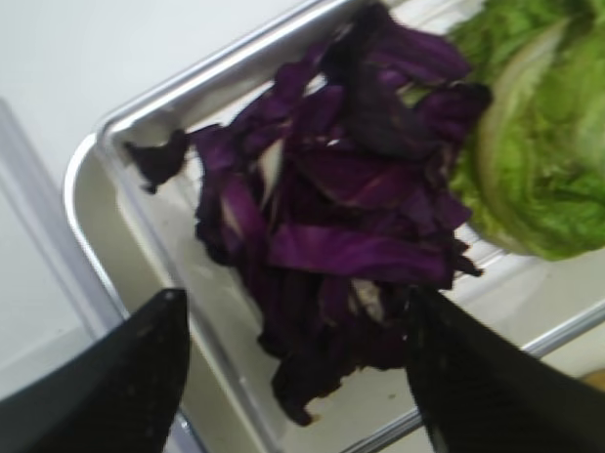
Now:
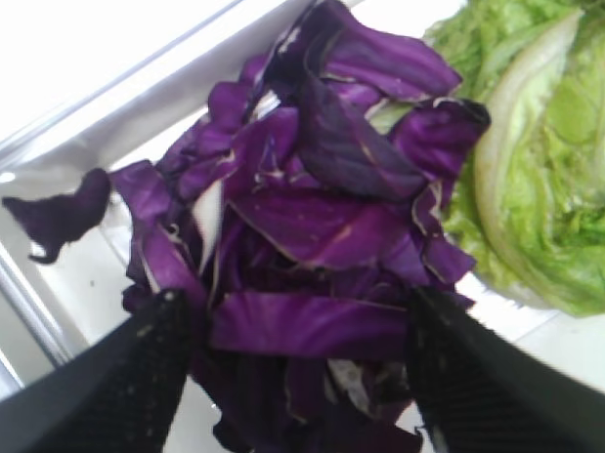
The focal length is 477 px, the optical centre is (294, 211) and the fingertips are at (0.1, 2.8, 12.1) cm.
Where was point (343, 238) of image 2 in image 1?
[372, 187]
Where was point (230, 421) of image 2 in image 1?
[273, 327]
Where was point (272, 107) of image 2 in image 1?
[322, 85]
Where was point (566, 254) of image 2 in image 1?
[542, 205]
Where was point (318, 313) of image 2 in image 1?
[350, 242]
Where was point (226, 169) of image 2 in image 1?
[284, 131]
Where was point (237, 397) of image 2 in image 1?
[282, 307]
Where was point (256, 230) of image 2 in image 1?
[307, 178]
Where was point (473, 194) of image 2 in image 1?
[474, 158]
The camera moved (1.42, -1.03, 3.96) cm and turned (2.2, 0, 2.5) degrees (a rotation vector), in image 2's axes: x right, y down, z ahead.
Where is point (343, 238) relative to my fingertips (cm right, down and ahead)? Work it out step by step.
Same point in image 1: (372, 187)
Lens distortion: small
Corrected for the turn = (372, 187) rotated by (-2.2, 0, -2.5) degrees = (371, 202)
Disparity in y = 202 - 238 = -36 px
Pixels from centre = 202 - 211 = -9 px
Depth = (focal length * move down - pixels from centre * move ahead) / disparity = (477 * (-1.03) - (-9) * 3.96) / (-36) = (-491.31 - (-35.64)) / (-36) = -455.67 / (-36) = 12.7 cm
Right of the camera = (x - centre x) * depth / focal length = (343 - 294) * 12.7 / 477 = 1.3 cm
Down from the camera = (y - centre y) * depth / focal length = (238 - 211) * 12.7 / 477 = 0.7 cm
From the fingertips = (right, down, depth) - fingertips = (1.3, 0.7, 12.7) - (0.1, 2.8, 12.1) = (1.2, -2.1, 0.6) cm
Between the fingers? maybe
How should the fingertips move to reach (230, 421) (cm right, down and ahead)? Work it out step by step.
Same point in image 1: (273, 327)
Lens distortion: small
Corrected for the turn = (273, 327) rotated by (-2.2, 0, -2.5) degrees = (278, 347)
Disparity in y = 347 - 421 = -74 px
Pixels from centre = 347 - 211 = 136 px
Depth = (focal length * move down - pixels from centre * move ahead) / disparity = (477 * (-1.03) - 136 * 3.96) / (-74) = (-491.31 - 538.56) / (-74) = -1029.87 / (-74) = 13.9 cm
Right of the camera = (x - centre x) * depth / focal length = (230 - 294) * 13.9 / 477 = -1.9 cm
Down from the camera = (y - centre y) * depth / focal length = (421 - 211) * 13.9 / 477 = 6.1 cm
From the fingertips = (right, down, depth) - fingertips = (-1.9, 6.1, 13.9) - (0.1, 2.8, 12.1) = (-2.0, 3.3, 1.8) cm
Between the fingers? no
